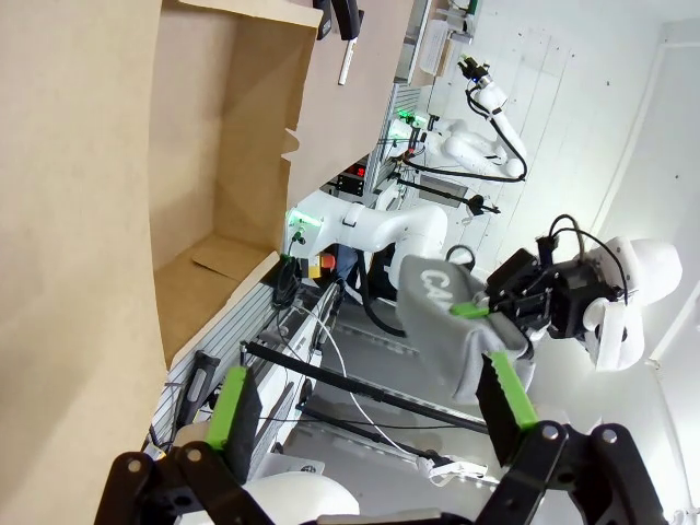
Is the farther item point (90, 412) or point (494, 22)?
point (494, 22)

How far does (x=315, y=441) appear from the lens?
3141 millimetres

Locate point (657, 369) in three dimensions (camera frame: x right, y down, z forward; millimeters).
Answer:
(1812, 592, 1781)

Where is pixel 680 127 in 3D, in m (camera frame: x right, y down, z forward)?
(2.405, -1.025, 2.020)

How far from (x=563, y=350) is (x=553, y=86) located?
2.420 m

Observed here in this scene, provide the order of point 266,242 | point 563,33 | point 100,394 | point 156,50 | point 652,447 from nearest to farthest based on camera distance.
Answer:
point 100,394 < point 156,50 < point 266,242 < point 652,447 < point 563,33

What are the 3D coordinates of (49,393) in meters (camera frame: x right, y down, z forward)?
(-0.122, 0.051, 0.122)

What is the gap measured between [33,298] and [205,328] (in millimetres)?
181

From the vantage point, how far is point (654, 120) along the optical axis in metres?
2.458

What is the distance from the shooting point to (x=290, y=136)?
1.108 feet

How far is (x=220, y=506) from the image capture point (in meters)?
0.074

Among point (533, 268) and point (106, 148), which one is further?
point (533, 268)

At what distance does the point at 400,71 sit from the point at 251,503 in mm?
1979

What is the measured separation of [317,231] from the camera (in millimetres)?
993

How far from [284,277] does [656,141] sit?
3130 millimetres

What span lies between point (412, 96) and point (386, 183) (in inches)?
23.18

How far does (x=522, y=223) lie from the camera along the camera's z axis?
11.728 ft

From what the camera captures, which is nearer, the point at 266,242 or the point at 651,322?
the point at 266,242

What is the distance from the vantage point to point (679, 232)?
1.884 m

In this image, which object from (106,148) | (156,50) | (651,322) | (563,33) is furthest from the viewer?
(563,33)

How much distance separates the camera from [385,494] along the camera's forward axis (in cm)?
274.8

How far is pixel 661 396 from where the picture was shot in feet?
5.465

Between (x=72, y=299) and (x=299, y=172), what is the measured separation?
19.52 inches
